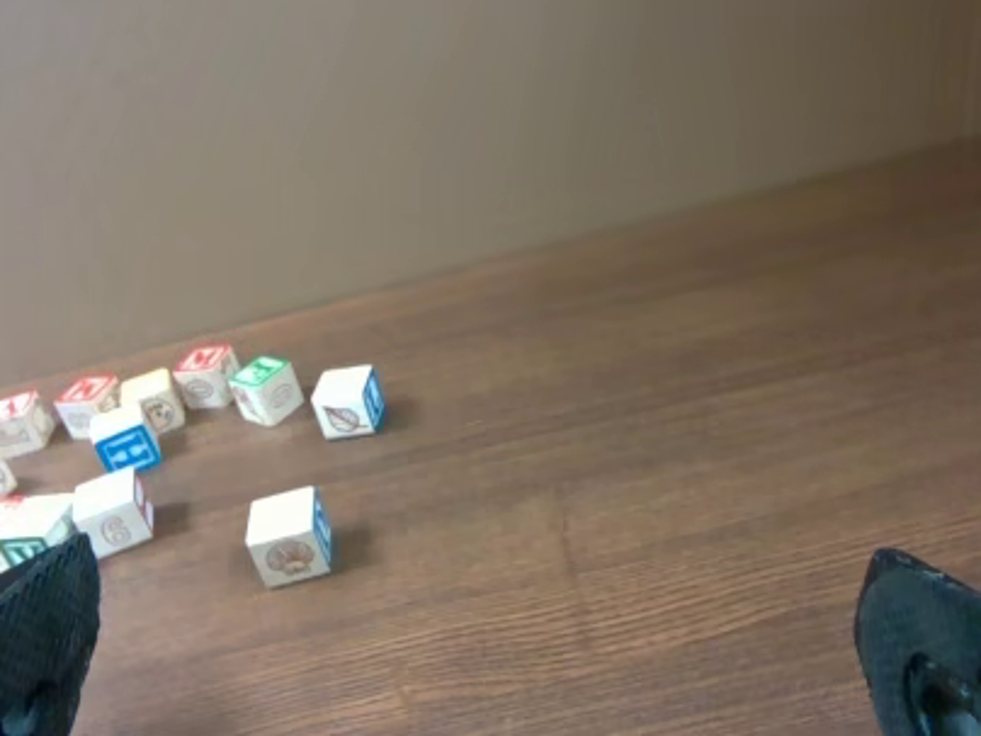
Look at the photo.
Q: In which horizontal direction must the pale cream cube @ [115, 518] be translated to be centred in the frame?
A: Right
Q: right or left: where does the pale cream cube @ [115, 518] have to go to get to the blue-lettered cube @ [348, 394]?
A: Right
Q: Measured from the pale cream cube @ [115, 518], is the blue-lettered cube @ [348, 394] up or down in the camera frame?
A: Up
